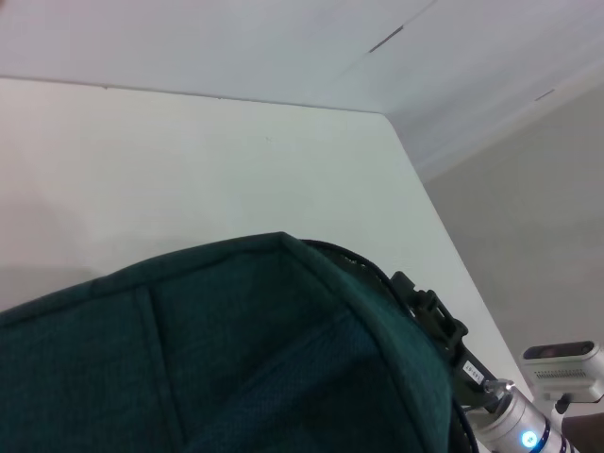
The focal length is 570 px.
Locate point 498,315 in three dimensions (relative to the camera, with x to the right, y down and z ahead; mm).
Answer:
(577, 247, 1649)

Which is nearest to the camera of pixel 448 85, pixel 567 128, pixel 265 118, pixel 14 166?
pixel 14 166

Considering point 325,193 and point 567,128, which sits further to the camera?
point 567,128

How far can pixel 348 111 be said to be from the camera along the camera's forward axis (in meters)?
0.78

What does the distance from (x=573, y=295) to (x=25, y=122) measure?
4.884 ft

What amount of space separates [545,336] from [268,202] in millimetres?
1304

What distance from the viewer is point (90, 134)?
16.89 inches

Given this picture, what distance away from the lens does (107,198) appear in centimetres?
41.5

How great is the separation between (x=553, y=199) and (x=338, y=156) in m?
1.02

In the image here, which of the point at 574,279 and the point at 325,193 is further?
the point at 574,279

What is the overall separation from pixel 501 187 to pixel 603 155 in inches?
9.91

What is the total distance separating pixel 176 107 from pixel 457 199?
124.5cm

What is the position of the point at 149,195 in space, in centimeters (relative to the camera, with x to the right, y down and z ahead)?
(-11.4, -2.6, 44.7)

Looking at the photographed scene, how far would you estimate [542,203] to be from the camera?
5.012ft

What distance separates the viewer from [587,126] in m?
1.44

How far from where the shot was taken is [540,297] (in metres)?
1.58

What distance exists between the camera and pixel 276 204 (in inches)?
22.29

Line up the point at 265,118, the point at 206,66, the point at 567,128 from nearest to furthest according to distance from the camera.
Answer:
the point at 206,66
the point at 265,118
the point at 567,128

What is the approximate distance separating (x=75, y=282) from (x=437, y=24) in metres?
0.46

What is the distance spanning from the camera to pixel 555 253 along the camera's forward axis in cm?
153.7

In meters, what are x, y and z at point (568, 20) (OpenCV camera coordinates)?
(0.373, -0.287, 0.795)

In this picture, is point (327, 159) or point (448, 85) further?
point (448, 85)

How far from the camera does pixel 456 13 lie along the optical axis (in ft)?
2.02
